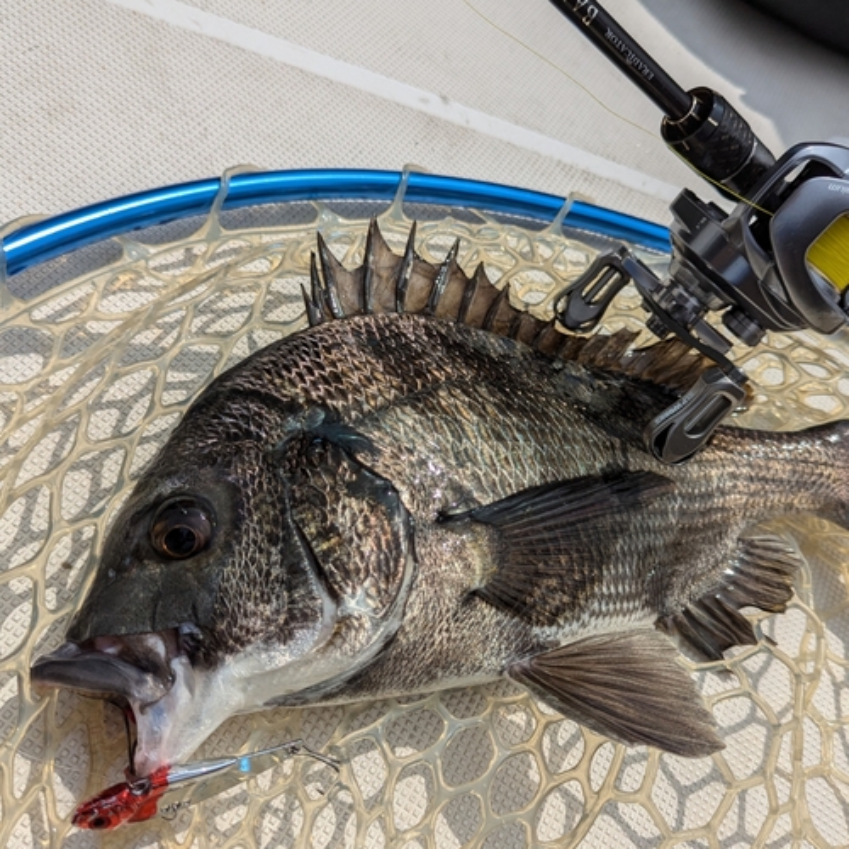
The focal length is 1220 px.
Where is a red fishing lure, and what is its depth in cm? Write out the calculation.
Pixel: (184, 785)
Endpoints: (75, 819), (333, 758)
Size in the image = √((333 - 75)² + (819 - 758)²) = 265 px
True size ≈ 11.5 cm
Distance = focal length · true size / size in the image = 1220 · 11.5 / 265 = 52.9 cm
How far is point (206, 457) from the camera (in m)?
0.55
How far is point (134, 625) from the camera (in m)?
0.50
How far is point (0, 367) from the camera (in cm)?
67.2
